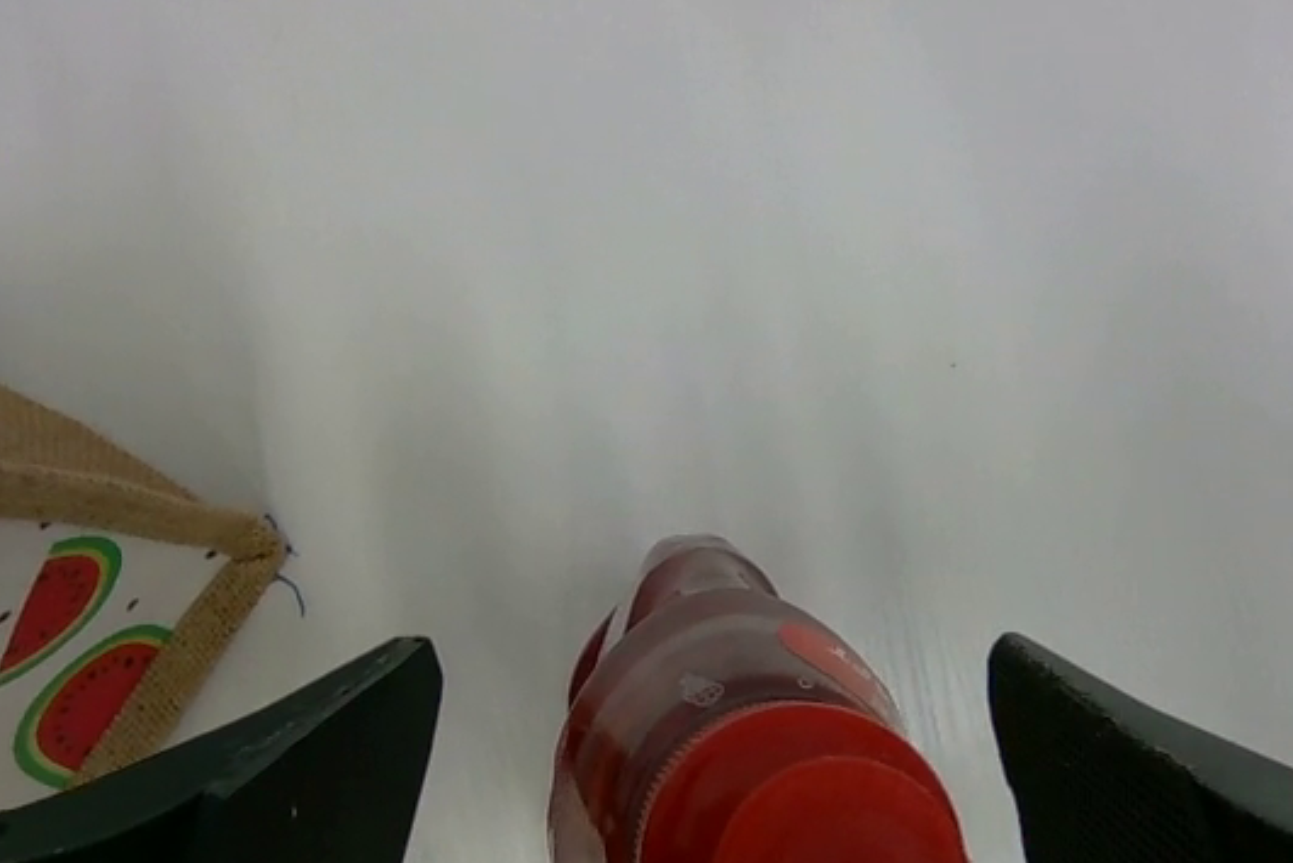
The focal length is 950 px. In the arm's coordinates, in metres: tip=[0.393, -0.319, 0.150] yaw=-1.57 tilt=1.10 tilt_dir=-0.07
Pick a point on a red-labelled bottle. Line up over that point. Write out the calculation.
Red-labelled bottle: pixel (759, 859)
Where the gripper would land: (656, 703)
Gap right in the image: about -0.003 m
Gap up in the image: about -0.023 m
Image right, in the arm's axes = (cos(yaw), sin(yaw)) = (cos(-1.57), sin(-1.57)) = (0.001, -1.000)
Image up, in the arm's axes = (-sin(yaw), cos(yaw)) = (1.000, 0.001)
Move = gap right * image right + gap up * image up = -0.003 * (0.001, -1.000) + (-0.023) * (1.000, 0.001) = (-0.023, 0.003) m
Goal = tip + move = (0.393, -0.319) + (-0.023, 0.003) = (0.370, -0.316) m
Length of the move = sqrt((-0.023)^2 + 0.003^2) = 0.023 m
Lined up already (within 0.02 m)? 0.023 >= 0.02, so no
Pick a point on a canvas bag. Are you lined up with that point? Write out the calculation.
Canvas bag: pixel (35, 506)
Where the gripper would land: (656, 703)
Gap right in the image: about -0.120 m
Gap up in the image: about 0.030 m
Image right, in the arm's axes = (cos(yaw), sin(yaw)) = (cos(-1.57), sin(-1.57)) = (0.001, -1.000)
Image up, in the arm's axes = (-sin(yaw), cos(yaw)) = (1.000, 0.001)
Move = gap right * image right + gap up * image up = -0.120 * (0.001, -1.000) + 0.030 * (1.000, 0.001) = (0.030, 0.120) m
Goal = tip + move = (0.393, -0.319) + (0.030, 0.120) = (0.423, -0.199) m
Length of the move = sqrt(0.030^2 + 0.120^2) = 0.124 m
Lined up (within 0.02 m)? 0.124 >= 0.02, so no
